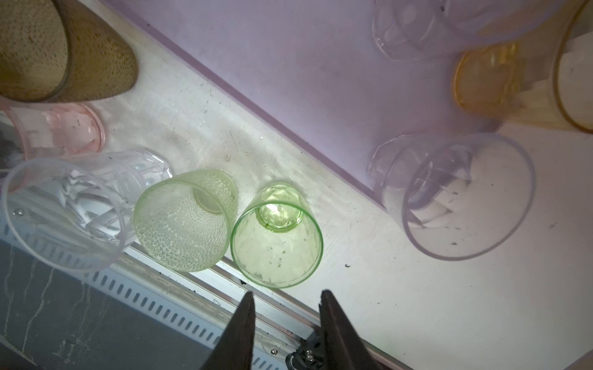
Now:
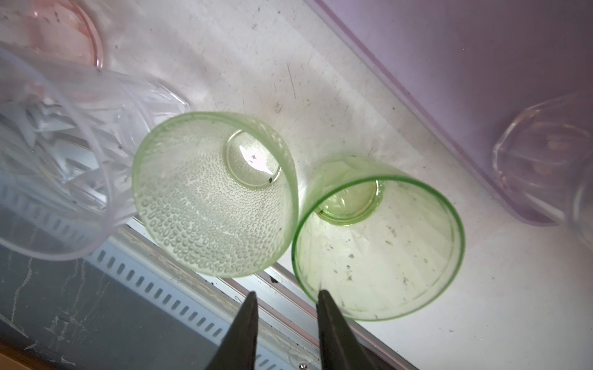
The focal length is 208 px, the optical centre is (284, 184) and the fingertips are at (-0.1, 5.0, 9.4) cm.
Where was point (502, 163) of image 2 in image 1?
[375, 179]
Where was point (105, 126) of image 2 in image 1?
[108, 183]
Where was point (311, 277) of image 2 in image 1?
[250, 266]
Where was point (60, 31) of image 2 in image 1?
[80, 131]
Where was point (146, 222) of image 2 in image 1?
[143, 243]
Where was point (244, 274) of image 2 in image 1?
[202, 269]
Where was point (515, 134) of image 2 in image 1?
[376, 161]
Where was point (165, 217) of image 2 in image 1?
[154, 239]
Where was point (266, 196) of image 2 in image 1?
[225, 218]
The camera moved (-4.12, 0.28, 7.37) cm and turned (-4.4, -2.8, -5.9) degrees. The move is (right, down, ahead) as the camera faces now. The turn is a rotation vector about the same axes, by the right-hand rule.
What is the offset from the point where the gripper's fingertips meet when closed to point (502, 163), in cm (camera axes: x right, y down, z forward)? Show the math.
In image 1: (375, 179)
Lens distortion: small
Corrected for the turn = (375, 179) rotated by (4.4, 2.8, 5.9) degrees = (389, 173)
Parallax in x = 389 - 502 = -113 px
Pixels from centre = 389 - 284 = 105 px
Depth = (focal length · move right - pixels from centre · move ahead) / parallax = (208 · (-4.12) - 105 · 7.37) / (-113) = (-856.96 - 773.85) / (-113) = -1630.81 / (-113) = 14.4 cm
Right of the camera = (x - centre x) · depth / focal length = (502 - 284) · 14.4 / 208 = 15.1 cm
Down from the camera = (y - centre y) · depth / focal length = (163 - 184) · 14.4 / 208 = -1.5 cm
From the fingertips = (right, down, depth) - fingertips = (15.1, -1.5, 14.4) - (-0.1, 5.0, 9.4) = (15.2, -6.5, 5.0) cm
Between the fingers? no
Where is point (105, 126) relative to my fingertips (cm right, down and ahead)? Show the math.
In image 1: (108, 183)
Lens distortion: small, but non-square pixels can throw off triangulation
Depth by eye ≈ 8.2 cm
Right of the camera = (x - centre x) · depth / focal length = (105 - 284) · 8.2 / 208 = -7.1 cm
Down from the camera = (y - centre y) · depth / focal length = (126 - 184) · 8.2 / 208 = -2.3 cm
From the fingertips = (right, down, depth) - fingertips = (-7.1, -2.3, 8.2) - (-0.1, 5.0, 9.4) = (-7.0, -7.3, -1.2) cm
Between the fingers? no
